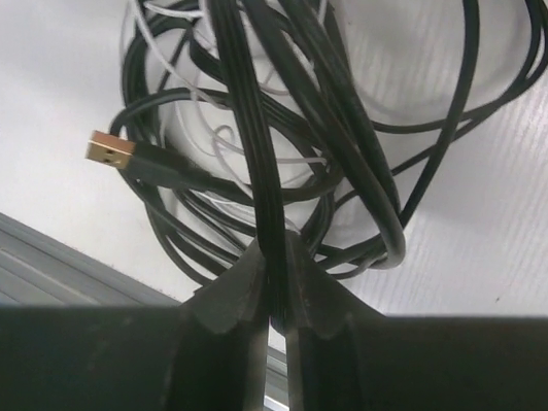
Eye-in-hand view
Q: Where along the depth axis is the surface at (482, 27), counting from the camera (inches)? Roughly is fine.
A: around 6 in
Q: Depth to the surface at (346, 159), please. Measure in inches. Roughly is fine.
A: around 5 in
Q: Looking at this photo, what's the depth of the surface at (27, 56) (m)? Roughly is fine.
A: around 0.27 m
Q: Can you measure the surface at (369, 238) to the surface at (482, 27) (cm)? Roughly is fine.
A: around 11 cm
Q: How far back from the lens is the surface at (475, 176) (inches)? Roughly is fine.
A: around 7 in
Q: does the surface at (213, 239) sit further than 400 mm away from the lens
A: no
